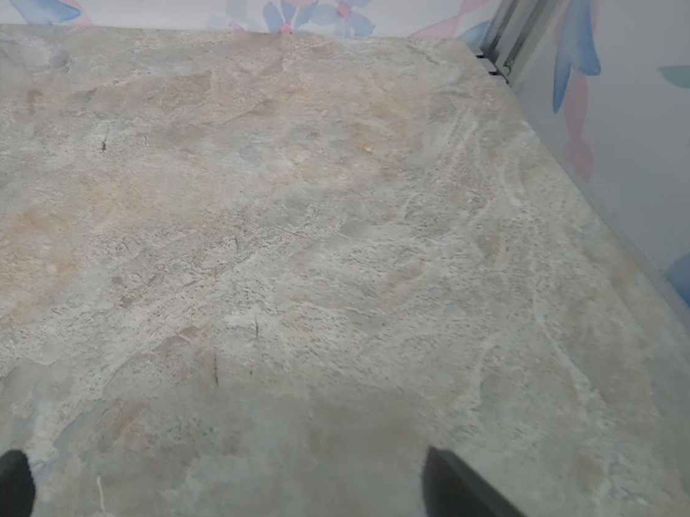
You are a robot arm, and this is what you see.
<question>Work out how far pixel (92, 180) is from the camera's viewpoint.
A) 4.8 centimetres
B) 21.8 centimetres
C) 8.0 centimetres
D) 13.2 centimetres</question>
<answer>B) 21.8 centimetres</answer>
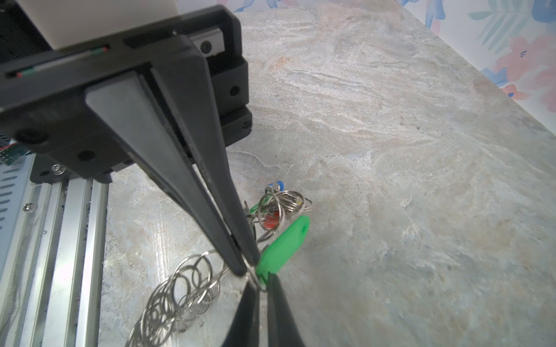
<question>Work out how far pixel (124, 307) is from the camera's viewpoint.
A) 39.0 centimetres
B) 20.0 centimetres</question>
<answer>B) 20.0 centimetres</answer>
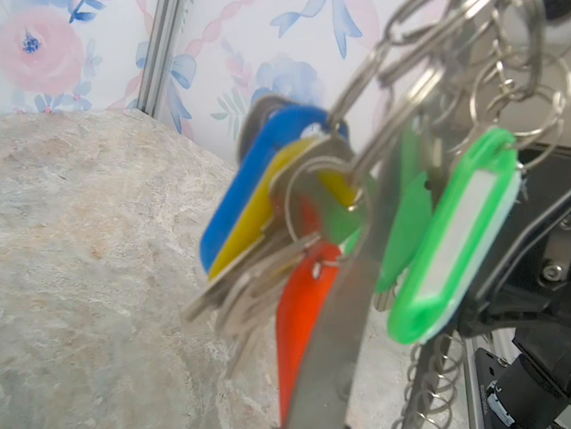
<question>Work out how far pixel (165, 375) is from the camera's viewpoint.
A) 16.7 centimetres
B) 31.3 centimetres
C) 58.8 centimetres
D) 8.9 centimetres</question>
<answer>B) 31.3 centimetres</answer>
